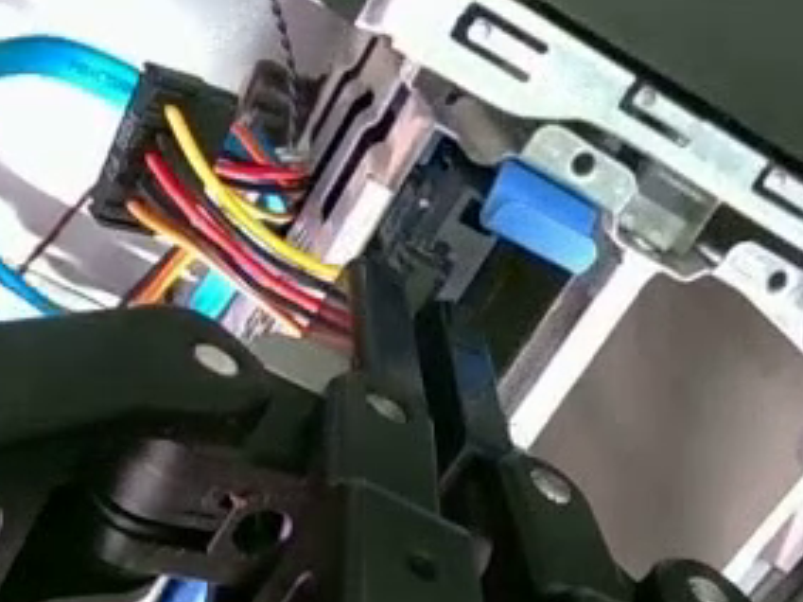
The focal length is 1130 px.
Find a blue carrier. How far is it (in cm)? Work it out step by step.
Pixel: (534, 211)
Endpoints: (490, 190), (595, 245)
Size in pixels = √((595 − 490)² + (245 − 190)²) = 119 px
Real size ≈ 1.7 cm
Depth = focal length × real size ÷ size in pixels = 1130 × 1.7 ÷ 119 = 16.1 cm
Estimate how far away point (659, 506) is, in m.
0.25
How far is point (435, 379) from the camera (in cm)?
14.8
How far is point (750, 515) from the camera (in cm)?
20.7
